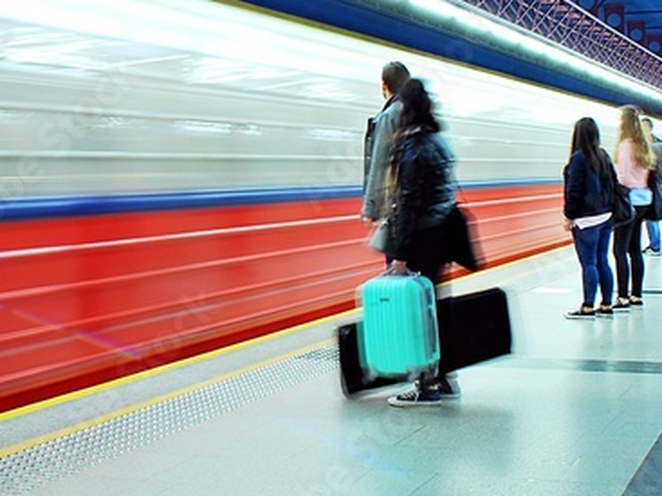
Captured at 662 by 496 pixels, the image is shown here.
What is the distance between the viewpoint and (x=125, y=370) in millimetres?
6997

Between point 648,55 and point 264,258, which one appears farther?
point 648,55

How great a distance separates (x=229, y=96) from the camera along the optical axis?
324 inches

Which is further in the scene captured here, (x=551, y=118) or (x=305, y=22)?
(x=551, y=118)

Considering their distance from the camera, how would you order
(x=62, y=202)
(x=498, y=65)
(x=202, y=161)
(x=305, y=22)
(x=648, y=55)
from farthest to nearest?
1. (x=648, y=55)
2. (x=498, y=65)
3. (x=305, y=22)
4. (x=202, y=161)
5. (x=62, y=202)

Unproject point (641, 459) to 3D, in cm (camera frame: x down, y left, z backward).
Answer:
(79, -115, -483)

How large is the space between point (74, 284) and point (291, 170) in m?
3.16

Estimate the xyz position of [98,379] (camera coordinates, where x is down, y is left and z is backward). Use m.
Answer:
(0.72, 1.27, -6.67)

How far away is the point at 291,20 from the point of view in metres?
9.18

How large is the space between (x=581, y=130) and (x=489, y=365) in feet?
8.08

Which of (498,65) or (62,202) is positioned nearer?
(62,202)

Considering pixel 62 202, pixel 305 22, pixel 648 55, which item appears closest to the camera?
pixel 62 202

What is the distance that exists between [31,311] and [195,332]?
1927 mm

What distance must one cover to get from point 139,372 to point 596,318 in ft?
12.0

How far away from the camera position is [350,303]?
10509 millimetres

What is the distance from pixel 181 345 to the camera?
25.0 ft

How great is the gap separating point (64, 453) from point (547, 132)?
49.3 ft

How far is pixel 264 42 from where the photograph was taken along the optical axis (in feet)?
28.7

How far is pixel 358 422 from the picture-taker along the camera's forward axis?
549cm

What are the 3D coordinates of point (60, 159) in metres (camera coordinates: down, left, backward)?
(-0.46, 1.41, -6.25)

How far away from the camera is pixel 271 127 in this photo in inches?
351

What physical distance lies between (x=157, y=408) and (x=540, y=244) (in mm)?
13174

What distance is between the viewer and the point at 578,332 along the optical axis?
27.5 ft
